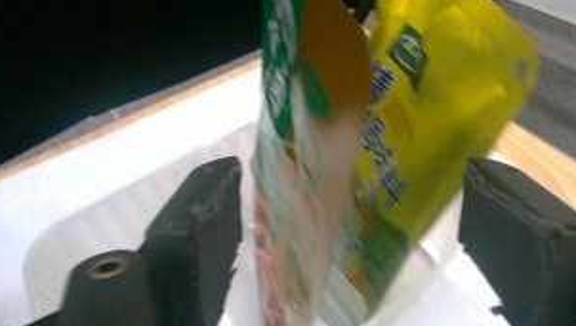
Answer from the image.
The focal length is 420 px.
Given 30 cm, is the spot at pixel 443,92 nearer the camera than that? Yes or no? Answer: yes
Given 60 cm, is the spot at pixel 73,25 nearer the camera than that? Yes or no? Answer: no
Given 6.8 cm, is the spot at pixel 454,124 nearer the camera than that? Yes or no? Answer: no
